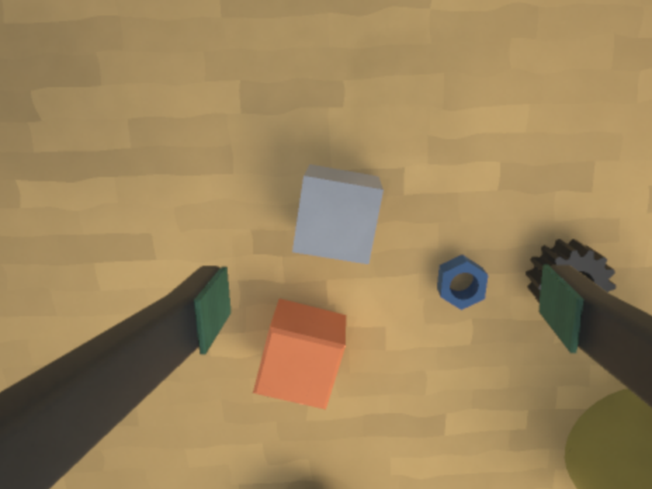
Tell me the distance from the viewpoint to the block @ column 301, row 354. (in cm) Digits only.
20.0
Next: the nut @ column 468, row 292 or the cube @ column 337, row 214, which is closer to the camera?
cube
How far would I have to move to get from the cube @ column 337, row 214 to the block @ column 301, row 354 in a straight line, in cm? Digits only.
5.8
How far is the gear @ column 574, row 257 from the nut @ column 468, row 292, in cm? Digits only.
4.6
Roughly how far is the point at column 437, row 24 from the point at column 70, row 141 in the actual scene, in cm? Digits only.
15.2
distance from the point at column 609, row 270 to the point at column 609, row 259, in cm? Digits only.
1.9
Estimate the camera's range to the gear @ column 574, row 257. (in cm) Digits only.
19.8
